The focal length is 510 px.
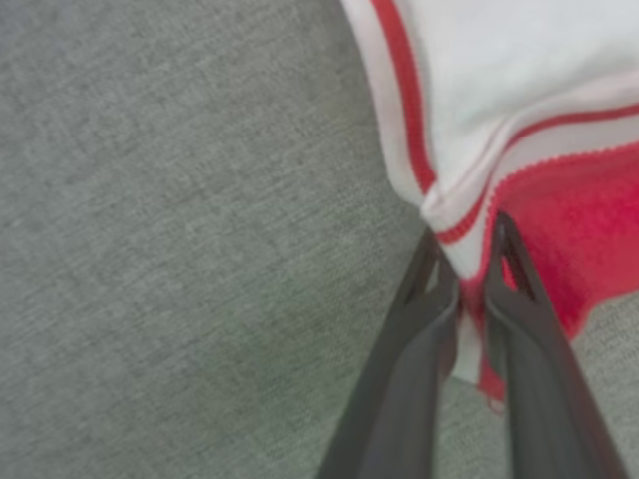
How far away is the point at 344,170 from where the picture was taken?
116 millimetres

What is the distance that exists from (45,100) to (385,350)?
9.7cm

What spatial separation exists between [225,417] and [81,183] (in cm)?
6.4

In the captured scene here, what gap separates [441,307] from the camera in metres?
0.078

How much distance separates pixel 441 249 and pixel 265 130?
0.165 feet

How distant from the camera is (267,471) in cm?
13.8

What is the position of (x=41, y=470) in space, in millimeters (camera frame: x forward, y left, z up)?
(146, 66, -56)

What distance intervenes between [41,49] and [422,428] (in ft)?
0.371

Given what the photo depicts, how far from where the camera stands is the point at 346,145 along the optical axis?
4.51 inches

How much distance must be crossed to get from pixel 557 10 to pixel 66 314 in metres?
0.130

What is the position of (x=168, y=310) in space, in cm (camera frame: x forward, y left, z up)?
(13.0, 3.4, -1.6)

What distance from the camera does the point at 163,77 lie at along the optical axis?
118 millimetres

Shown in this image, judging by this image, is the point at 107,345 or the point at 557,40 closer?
the point at 557,40

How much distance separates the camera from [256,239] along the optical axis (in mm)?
123

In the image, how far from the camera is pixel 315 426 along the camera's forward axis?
5.22 inches

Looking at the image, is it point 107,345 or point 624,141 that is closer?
point 624,141

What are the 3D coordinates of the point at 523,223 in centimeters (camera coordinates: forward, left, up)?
(10.9, -4.6, 0.4)

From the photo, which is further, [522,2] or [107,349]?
[107,349]

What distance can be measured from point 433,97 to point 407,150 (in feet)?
0.051

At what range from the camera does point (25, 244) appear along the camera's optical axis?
0.434ft

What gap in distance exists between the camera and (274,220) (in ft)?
0.397
